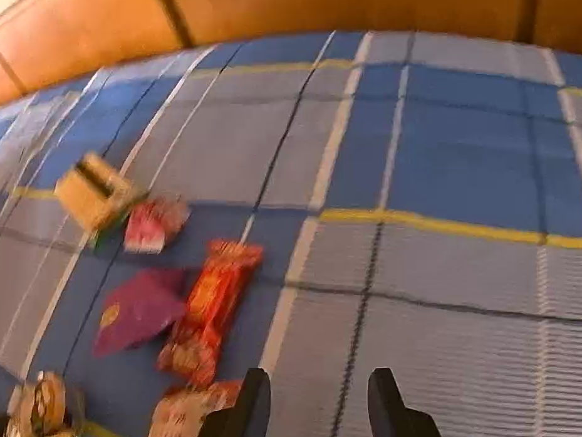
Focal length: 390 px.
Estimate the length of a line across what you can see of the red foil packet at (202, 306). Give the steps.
Actual size ≈ 2.5 cm
Endpoints: (186, 300), (231, 318)
Apparent size = sqrt((231 - 186)^2 + (318 - 300)^2) = 48 px
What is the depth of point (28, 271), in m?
0.25
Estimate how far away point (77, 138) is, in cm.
32.2
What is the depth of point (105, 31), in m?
0.38
